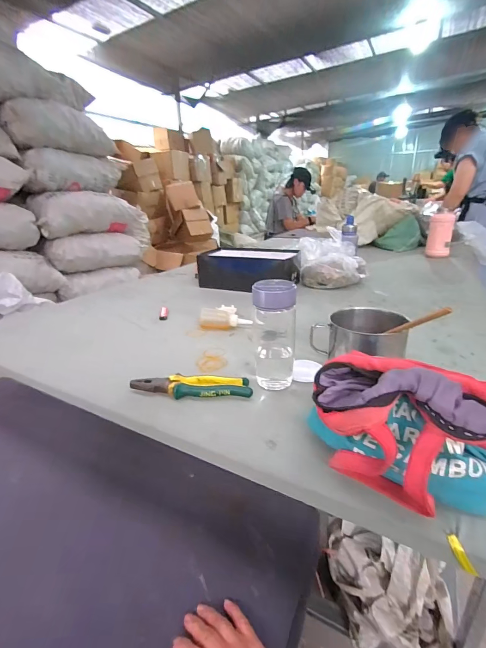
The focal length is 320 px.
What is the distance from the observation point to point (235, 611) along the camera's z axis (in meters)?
0.402

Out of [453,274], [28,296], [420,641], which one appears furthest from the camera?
[28,296]

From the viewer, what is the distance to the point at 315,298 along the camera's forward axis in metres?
0.959

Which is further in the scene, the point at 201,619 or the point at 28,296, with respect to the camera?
the point at 28,296

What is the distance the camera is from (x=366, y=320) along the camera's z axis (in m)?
0.618

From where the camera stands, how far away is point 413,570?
57.4 cm

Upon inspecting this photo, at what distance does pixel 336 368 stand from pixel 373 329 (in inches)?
10.12

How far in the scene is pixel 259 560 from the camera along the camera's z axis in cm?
45.7

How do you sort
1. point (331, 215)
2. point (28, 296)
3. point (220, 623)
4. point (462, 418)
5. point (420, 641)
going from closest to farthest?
point (462, 418)
point (220, 623)
point (420, 641)
point (331, 215)
point (28, 296)

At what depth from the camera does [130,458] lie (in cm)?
60.3

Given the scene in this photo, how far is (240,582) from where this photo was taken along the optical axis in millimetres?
433

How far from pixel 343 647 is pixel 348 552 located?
31.0 centimetres

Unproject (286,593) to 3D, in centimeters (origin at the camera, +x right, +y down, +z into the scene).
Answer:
(5.6, 34.7, 41.7)

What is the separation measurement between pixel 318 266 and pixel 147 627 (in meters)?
0.957

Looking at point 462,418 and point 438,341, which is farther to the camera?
point 438,341

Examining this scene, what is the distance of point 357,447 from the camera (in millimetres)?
348

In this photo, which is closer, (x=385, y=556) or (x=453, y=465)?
(x=453, y=465)

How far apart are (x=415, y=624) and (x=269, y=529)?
1.292ft

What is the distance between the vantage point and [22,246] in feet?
7.965

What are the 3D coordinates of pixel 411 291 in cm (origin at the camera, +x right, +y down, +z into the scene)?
(51.0, -9.7, 98.4)

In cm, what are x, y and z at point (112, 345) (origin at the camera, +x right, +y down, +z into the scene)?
(-35.2, 5.8, 87.6)

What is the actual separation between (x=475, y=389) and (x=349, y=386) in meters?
0.123

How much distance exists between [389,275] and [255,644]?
1073 mm
